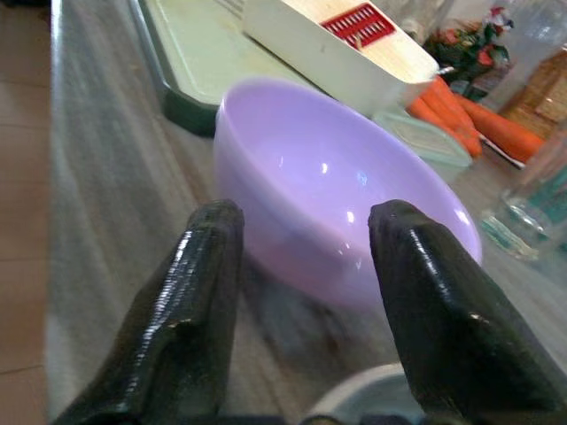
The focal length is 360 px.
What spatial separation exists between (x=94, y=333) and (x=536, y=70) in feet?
2.27

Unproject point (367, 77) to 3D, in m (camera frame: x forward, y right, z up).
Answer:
(0.340, 0.077, 0.122)

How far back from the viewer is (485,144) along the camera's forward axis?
56.5cm

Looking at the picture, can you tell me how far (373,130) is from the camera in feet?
0.77

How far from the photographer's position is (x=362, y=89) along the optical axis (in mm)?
348

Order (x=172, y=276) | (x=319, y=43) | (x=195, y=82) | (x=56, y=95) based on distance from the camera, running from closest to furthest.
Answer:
1. (x=172, y=276)
2. (x=56, y=95)
3. (x=195, y=82)
4. (x=319, y=43)

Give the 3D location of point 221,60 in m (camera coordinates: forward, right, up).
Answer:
(0.326, -0.058, 0.132)

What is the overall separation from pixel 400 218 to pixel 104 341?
0.379 ft

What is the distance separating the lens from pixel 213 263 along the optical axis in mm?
68

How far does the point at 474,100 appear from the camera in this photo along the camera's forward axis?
590 millimetres

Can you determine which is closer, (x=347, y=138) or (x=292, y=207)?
(x=292, y=207)

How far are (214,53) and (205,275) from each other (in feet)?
1.03

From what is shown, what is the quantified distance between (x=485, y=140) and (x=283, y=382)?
1.808ft

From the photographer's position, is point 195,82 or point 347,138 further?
point 195,82

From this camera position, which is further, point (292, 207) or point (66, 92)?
point (66, 92)

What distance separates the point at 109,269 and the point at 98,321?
0.081 feet

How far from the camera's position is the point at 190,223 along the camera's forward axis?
0.08 meters

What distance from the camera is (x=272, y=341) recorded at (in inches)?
6.32

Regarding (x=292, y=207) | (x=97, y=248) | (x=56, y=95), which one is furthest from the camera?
(x=56, y=95)

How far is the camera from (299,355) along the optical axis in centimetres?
16.0

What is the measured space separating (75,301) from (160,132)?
0.445ft

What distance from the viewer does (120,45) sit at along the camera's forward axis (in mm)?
316

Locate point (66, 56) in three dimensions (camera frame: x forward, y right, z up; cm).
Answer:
(26.8, -16.4, 11.2)
